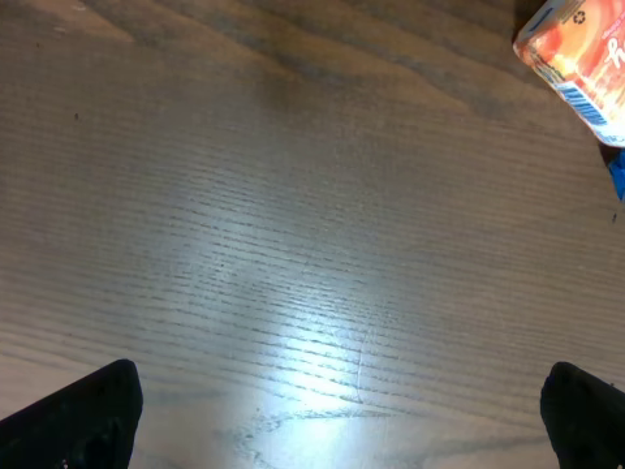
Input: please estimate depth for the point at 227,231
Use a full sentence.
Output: From the lens, the point at 227,231 is about 23 centimetres away.
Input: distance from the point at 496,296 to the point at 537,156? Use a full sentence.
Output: The point at 496,296 and the point at 537,156 are 8 centimetres apart.
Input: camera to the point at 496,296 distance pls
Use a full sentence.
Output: In this image, the depth of the point at 496,296 is roughly 24 centimetres.
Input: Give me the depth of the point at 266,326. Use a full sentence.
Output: The z-distance from the camera to the point at 266,326 is 24 centimetres.
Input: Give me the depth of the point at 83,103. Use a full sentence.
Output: The picture puts the point at 83,103 at a depth of 21 centimetres.
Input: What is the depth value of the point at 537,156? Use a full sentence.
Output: The point at 537,156 sits 21 centimetres from the camera.
